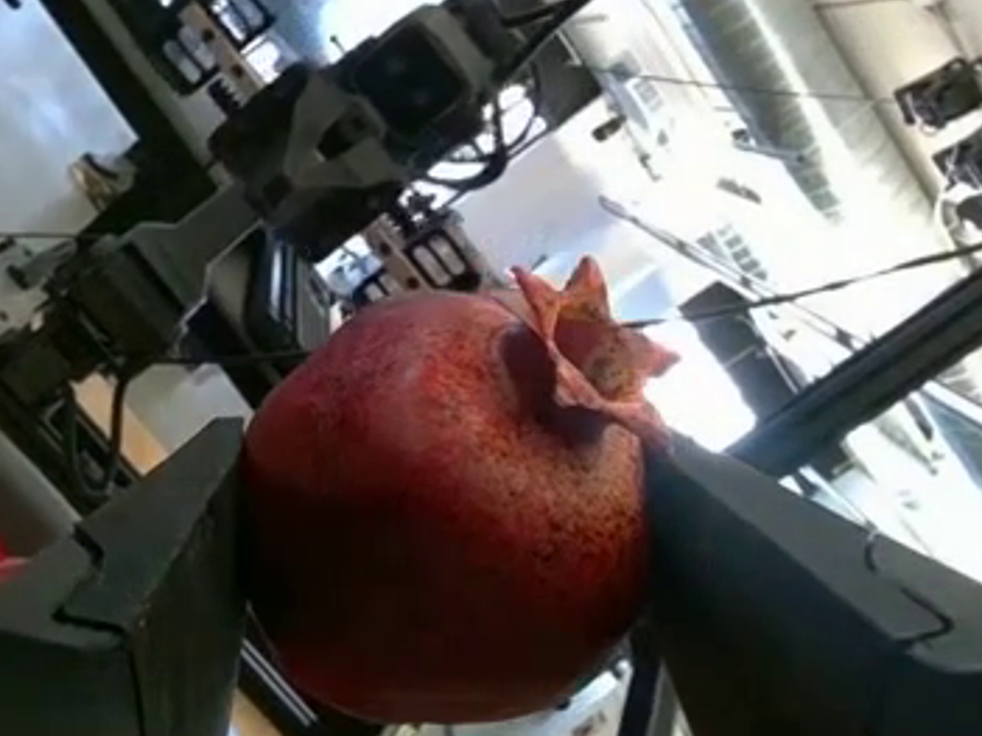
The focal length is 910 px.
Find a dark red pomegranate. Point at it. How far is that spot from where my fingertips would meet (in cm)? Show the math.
Where the fingertips would meet: at (444, 453), depth ≈ 11.0 cm
Dark red pomegranate: at (443, 468), depth ≈ 8.5 cm
Ahead = object depth - fingertip depth = 8.5 - 11.0 = -2.5 cm
Right of the fingertips ≈ -0.2 cm
Down from the fingertips ≈ -0.3 cm
Total distance = sqrt(ahead^2 + right^2 + down^2) = sqrt((-2.5)^2 + (-0.2)^2 + (-0.3)^2) = 2.5 cm
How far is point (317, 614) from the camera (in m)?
0.089
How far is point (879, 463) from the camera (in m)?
4.819
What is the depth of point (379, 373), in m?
0.092
